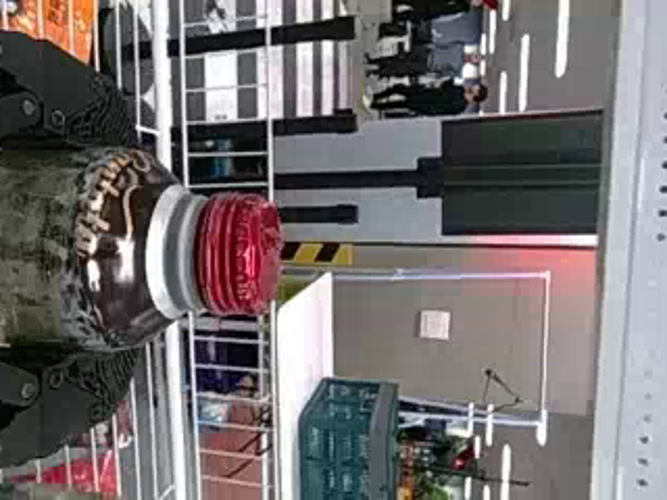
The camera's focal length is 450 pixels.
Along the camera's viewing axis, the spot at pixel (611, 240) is 32 cm out.
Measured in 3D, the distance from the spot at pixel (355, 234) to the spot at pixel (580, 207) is 102 cm.
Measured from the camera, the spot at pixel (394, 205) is 200 cm away.
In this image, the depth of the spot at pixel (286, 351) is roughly 112 cm.
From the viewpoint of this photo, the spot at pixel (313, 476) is 126 cm away.
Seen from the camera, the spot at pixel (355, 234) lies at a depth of 206 cm.
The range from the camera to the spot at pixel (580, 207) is 120 cm.
